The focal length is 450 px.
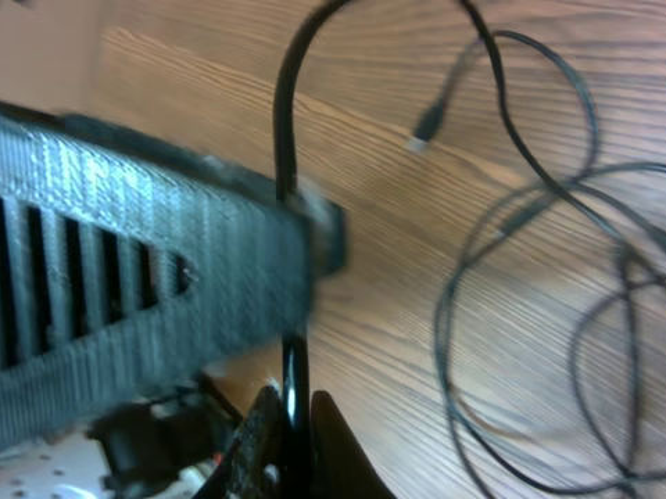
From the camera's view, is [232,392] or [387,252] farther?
[232,392]

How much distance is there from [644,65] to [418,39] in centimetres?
17.3

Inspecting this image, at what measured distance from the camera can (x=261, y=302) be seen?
60mm

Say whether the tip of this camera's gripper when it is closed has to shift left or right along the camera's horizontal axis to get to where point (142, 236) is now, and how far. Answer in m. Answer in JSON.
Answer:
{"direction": "left", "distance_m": 0.019}

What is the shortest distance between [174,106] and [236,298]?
628 mm

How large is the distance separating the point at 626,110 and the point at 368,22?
0.236 meters

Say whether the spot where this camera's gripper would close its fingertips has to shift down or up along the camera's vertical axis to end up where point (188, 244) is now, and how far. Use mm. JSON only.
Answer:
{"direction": "up", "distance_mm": 35}

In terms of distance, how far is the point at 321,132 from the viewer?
18.18 inches

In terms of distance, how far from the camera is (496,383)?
1.181 feet

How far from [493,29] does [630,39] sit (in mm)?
95

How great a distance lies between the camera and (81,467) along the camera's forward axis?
0.379 metres

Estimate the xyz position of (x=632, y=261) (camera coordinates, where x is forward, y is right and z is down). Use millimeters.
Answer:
(309, 197, 8)

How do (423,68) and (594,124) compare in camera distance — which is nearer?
(594,124)

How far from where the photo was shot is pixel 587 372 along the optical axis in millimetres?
324

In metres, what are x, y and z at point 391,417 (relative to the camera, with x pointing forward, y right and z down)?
(0.413, 0.053, 0.153)

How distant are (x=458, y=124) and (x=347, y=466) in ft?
1.174

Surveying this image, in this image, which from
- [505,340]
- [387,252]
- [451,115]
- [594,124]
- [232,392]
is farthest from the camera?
[232,392]

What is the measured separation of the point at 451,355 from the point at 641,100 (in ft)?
0.743

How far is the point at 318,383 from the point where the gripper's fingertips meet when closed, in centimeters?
38.2

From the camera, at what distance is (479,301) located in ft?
1.208

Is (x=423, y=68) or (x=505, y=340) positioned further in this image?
(x=423, y=68)

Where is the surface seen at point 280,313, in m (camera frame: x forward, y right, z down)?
(0.060, -0.007, 0.009)

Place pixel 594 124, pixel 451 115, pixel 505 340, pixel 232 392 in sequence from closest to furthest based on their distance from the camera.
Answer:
pixel 594 124 → pixel 505 340 → pixel 451 115 → pixel 232 392

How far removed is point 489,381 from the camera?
1.193 ft

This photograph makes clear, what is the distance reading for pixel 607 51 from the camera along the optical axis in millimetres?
318

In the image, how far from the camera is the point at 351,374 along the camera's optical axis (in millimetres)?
439

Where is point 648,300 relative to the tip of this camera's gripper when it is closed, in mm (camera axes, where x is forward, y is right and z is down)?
(209, 211, -1)
